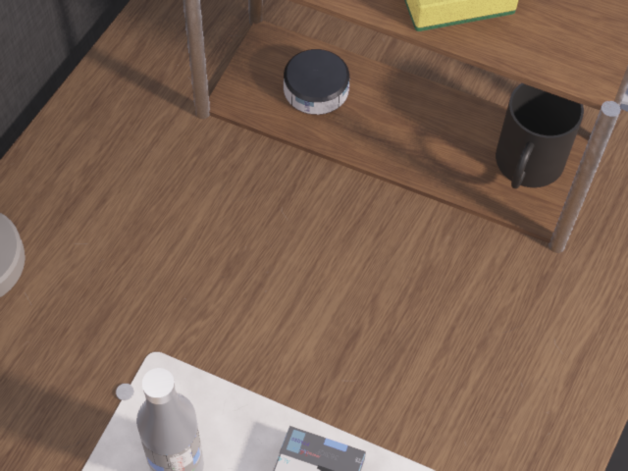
dist the mug at (x=531, y=149) to the can at (x=316, y=81) (m)? Answer in JSON.
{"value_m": 0.29}
Is the camera more than 2 m away from the can at (x=316, y=81)? Answer in JSON.
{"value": false}
Which lies at the greater depth: the coin at (x=125, y=392) or the bottle at (x=168, y=426)? Answer in JSON.
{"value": "coin"}
distance from camera to the point at (x=324, y=1) (m)? Answer in JSON.
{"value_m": 1.32}
Please report the distance between the lens and the mug at (x=531, y=149). (Unit: m) Answer in JSON.
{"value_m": 1.45}
the point at (x=419, y=27) or the point at (x=326, y=19) nearer to camera
Answer in JSON.
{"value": "point at (x=419, y=27)"}
Please tell me the depth of the point at (x=538, y=288) as seen from the camera. (Unit: m) Answer in JSON.
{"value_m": 1.48}
